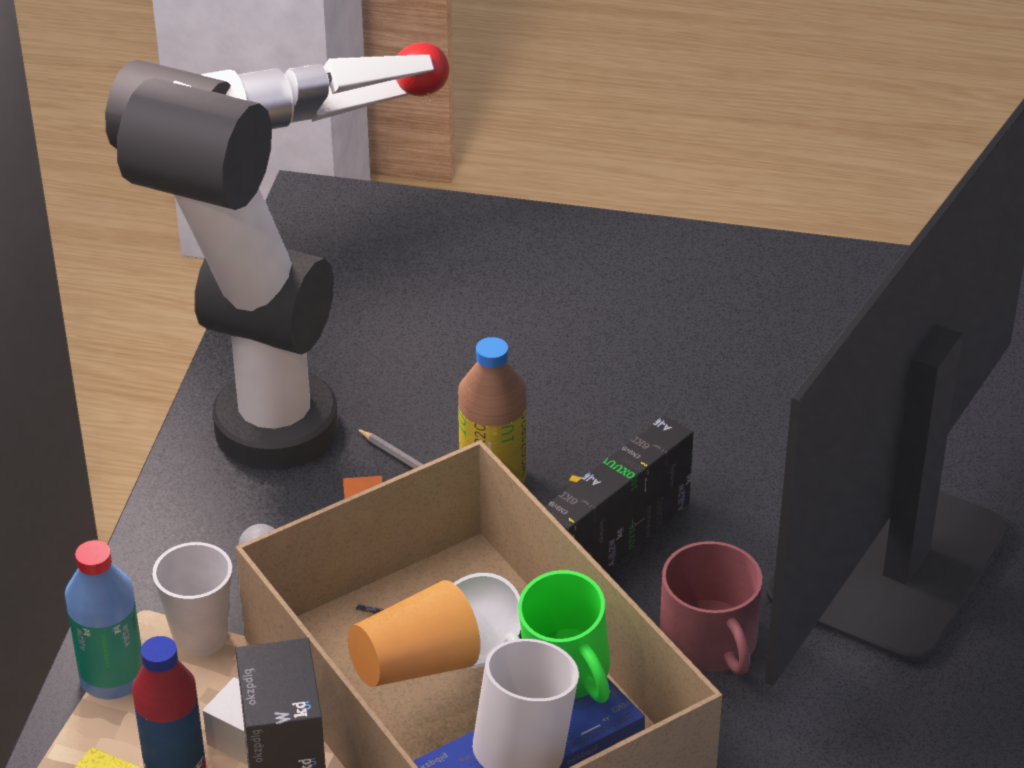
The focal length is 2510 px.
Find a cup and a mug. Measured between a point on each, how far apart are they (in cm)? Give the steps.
Cup: pixel (416, 637), depth: about 214.7 cm
Mug: pixel (525, 705), depth: about 204.3 cm
Offset in the image plane: about 10.3 cm
Depth offset = 214.7 - 204.3 = 10.4 cm
Straight-line distance = sqrt(offset in the image plane^2 + depth offset^2) = sqrt(10.3^2 + 10.4^2) = 14.6 cm
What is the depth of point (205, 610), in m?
2.260
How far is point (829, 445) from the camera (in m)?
2.069
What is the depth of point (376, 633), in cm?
214.0
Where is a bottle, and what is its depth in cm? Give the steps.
Pixel: (495, 407)
Opposite edges: (459, 412), (526, 412)
Size in pixels = 526 - 459 = 67 px
Real size: about 6.4 cm
Distance from the camera = focal length * real size / size in pixels = 2510 * 6.4 / 67 = 239.8 cm
